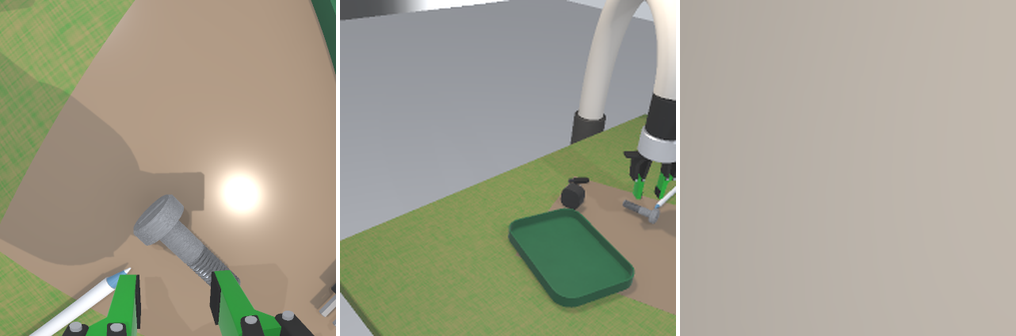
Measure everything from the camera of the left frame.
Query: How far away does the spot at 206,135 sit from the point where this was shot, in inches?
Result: 7.1 inches
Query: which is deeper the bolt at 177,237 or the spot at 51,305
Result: the spot at 51,305
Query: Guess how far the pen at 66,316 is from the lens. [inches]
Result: 7.3 inches
